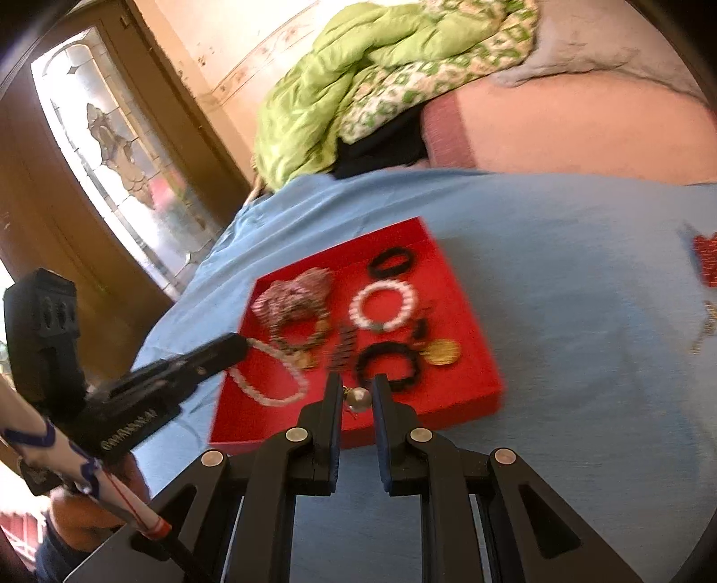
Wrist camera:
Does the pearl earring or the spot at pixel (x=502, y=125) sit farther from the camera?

the spot at pixel (x=502, y=125)

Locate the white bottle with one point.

white bottle not found

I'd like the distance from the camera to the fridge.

no fridge in view

